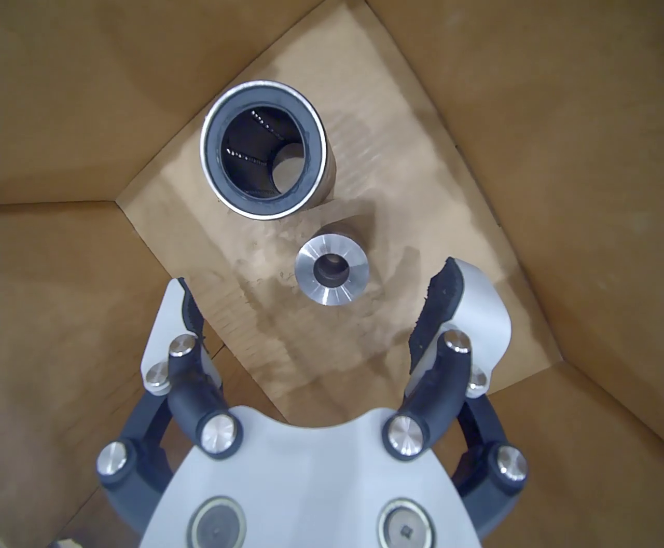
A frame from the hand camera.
| the small silver bushing at pixel (332, 271) to the large black-lined metal sleeve at pixel (265, 151) straight line (centimeters) | 7.7 |
| measured depth of the small silver bushing (centimeters) | 13.0 |
| width of the small silver bushing in scene (centimeters) | 3.8 |
